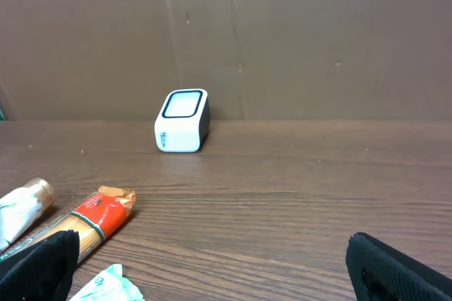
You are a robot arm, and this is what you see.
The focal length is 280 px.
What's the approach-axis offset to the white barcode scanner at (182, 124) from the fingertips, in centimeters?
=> 41.6 cm
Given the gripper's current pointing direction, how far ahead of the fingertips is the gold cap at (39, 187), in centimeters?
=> 26.8 cm
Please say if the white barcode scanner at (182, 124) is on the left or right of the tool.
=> Left
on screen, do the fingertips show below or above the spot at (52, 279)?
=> Above
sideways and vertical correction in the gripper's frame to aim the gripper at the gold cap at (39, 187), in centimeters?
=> 25.1 cm left, then 15.4 cm down
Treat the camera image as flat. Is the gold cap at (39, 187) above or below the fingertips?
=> Above
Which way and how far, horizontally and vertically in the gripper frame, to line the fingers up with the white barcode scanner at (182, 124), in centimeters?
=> 5.7 cm left, then 11.1 cm down
